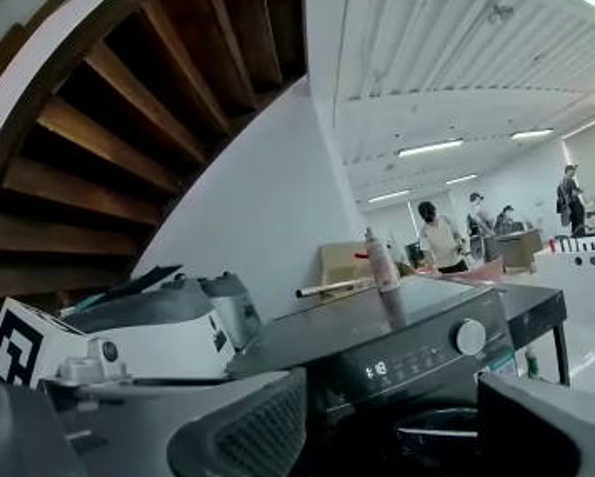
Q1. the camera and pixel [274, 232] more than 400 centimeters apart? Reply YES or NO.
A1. NO

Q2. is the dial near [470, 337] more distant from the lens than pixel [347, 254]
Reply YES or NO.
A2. NO

